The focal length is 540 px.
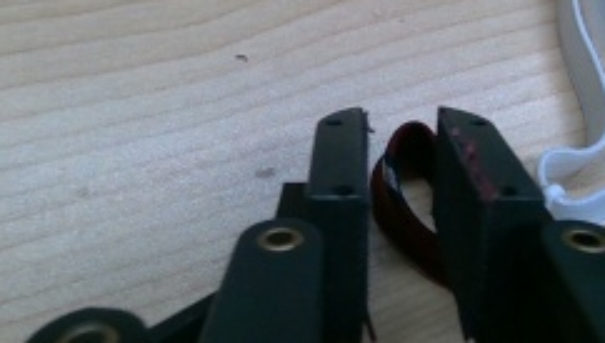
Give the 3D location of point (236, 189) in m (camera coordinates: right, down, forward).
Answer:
(-0.014, 0.004, 0.121)

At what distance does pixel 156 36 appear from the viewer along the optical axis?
0.134 metres

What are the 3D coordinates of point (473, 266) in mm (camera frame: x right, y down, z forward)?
(24, 13, 77)

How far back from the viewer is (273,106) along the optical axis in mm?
129

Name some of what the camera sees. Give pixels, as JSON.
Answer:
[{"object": "white elastic band", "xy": [601, 51]}]

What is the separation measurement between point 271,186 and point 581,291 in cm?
7.4

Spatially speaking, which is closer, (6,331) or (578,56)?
(6,331)

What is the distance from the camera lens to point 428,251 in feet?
0.341

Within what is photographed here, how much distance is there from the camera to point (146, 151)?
0.123 metres

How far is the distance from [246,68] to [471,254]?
0.076 meters

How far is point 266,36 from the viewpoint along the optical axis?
0.136 metres

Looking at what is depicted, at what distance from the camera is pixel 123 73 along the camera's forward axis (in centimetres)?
13.0

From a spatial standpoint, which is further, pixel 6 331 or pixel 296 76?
pixel 296 76

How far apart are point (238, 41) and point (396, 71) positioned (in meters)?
0.040

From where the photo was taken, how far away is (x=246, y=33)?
0.136 meters

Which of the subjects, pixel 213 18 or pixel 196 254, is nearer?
pixel 196 254

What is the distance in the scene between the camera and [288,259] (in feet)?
0.221

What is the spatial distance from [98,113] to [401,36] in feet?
0.249
